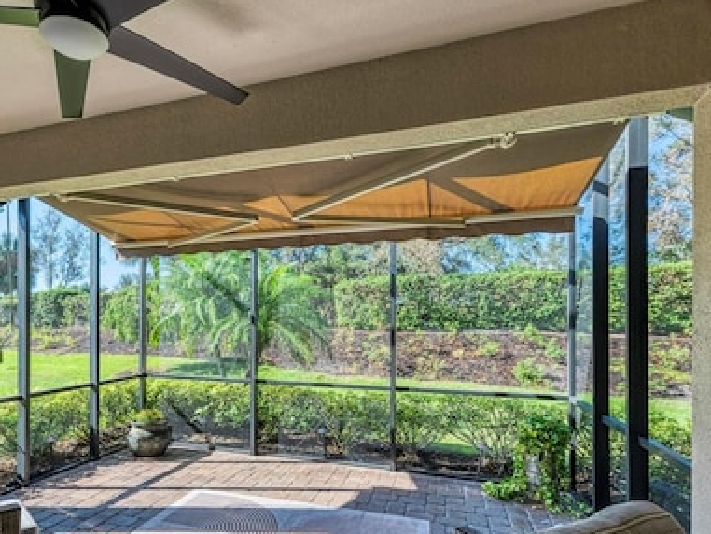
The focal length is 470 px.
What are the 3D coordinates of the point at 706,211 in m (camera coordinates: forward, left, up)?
(2.36, -1.46, 0.21)

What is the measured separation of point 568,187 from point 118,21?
328 cm

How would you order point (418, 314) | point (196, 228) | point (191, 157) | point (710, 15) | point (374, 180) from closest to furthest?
1. point (710, 15)
2. point (191, 157)
3. point (374, 180)
4. point (196, 228)
5. point (418, 314)

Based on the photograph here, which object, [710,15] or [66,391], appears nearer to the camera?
[710,15]

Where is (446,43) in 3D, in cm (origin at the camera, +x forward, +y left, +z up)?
(256, -41, 107)

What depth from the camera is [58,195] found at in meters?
3.43

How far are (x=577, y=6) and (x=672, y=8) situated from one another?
37 centimetres

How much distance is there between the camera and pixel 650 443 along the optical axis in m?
3.31

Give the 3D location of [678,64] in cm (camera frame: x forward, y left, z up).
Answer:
(235, -130, 82)

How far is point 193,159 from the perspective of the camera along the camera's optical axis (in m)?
2.80

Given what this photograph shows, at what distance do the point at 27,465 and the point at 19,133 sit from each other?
3.29 metres

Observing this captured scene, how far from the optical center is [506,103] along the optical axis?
2464mm

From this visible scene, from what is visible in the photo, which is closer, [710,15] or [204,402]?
[710,15]

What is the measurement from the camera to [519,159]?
11.1 feet

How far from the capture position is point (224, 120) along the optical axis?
2.78 meters

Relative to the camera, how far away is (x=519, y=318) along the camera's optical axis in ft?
18.9

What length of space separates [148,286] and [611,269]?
5.56 metres

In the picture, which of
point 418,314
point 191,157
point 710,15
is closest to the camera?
point 710,15

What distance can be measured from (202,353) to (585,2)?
5685 mm

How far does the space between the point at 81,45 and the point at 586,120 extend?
229 cm

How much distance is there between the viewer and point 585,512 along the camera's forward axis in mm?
4297

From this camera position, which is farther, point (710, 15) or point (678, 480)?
point (678, 480)

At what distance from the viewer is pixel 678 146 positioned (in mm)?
3337
